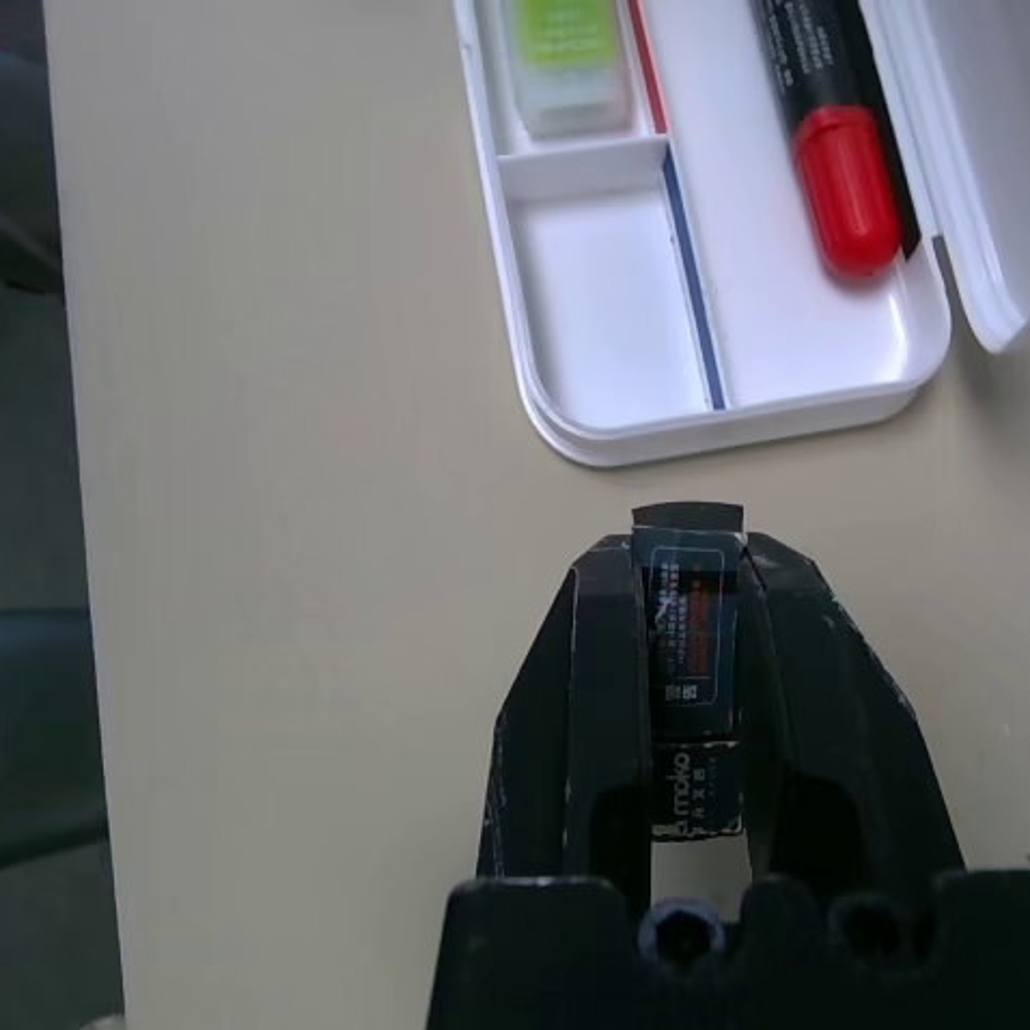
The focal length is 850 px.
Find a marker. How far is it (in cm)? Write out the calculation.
Location: (839, 160)
Edge pixels: (792, 143), (875, 122)
Apparent size = sqrt((875 - 792)**2 + (143 - 122)**2) = 86 px
Actual size ~ 1.7 cm
Distance = focal length * actual size / apparent size = 850 * 1.7 / 86 = 16.8 cm
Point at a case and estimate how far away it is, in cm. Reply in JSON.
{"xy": [681, 324], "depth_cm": 17.4}
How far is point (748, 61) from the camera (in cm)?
18.9
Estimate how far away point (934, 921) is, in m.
0.061
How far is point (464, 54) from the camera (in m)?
0.183
